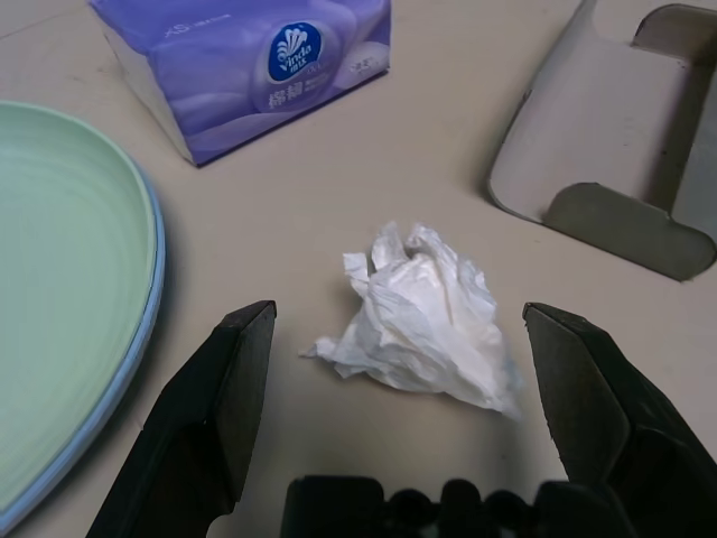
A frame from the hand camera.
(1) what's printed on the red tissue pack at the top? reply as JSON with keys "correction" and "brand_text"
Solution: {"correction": "the pack is purple, not red", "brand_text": "Vinda"}
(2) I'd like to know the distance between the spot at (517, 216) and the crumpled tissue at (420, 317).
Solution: 8.5cm.
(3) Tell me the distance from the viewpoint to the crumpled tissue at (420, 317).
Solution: 12.3cm.
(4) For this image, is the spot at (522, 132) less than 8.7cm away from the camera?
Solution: Nope.
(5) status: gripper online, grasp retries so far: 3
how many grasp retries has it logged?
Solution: It has logged 3 grasp retries.
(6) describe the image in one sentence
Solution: A black gripper is positioned around a crumpled white tissue on a pale tabletop, with stacked green and blue plates on the left, a purple Vinda pack at the top and a grey open tray or box at the upper right.
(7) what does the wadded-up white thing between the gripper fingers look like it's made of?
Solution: thin tissue paper
